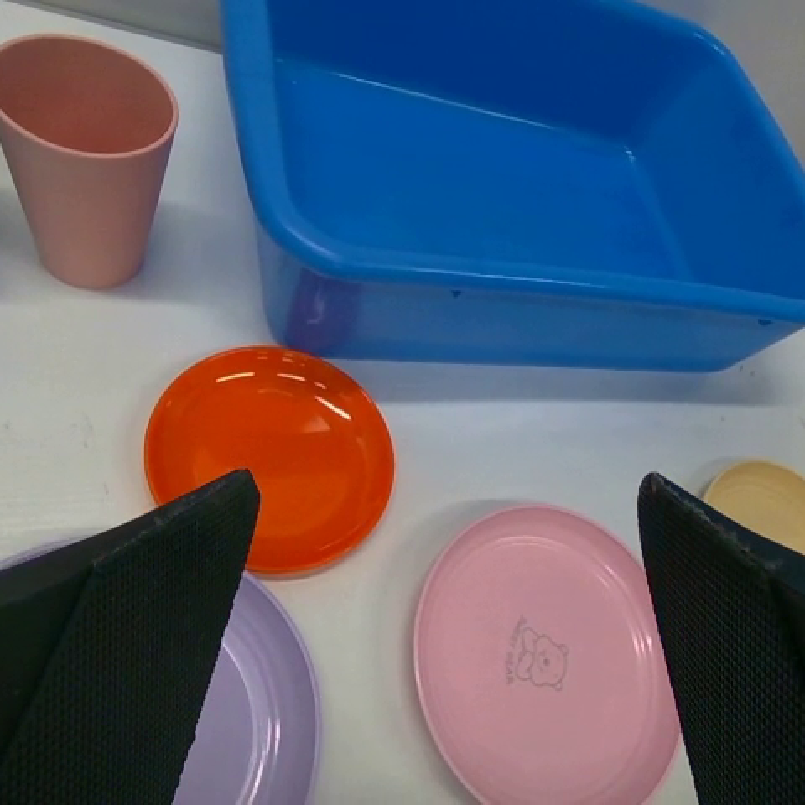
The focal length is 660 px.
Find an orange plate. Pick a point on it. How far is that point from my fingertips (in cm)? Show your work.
Where the fingertips would meet: at (442, 482), depth ≈ 14.9 cm
Orange plate: at (274, 411), depth ≈ 42.6 cm
Ahead = object depth - fingertip depth = 42.6 - 14.9 = 27.7 cm
Right of the fingertips ≈ -12.0 cm
Down from the fingertips ≈ -1.5 cm
Total distance = √(ahead² + right² + down²) = √(27.7² + (-12.0)² + (-1.5)²) = 30.2 cm
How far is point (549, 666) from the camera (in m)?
0.432
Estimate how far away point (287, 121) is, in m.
0.556
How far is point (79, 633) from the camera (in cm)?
8.2
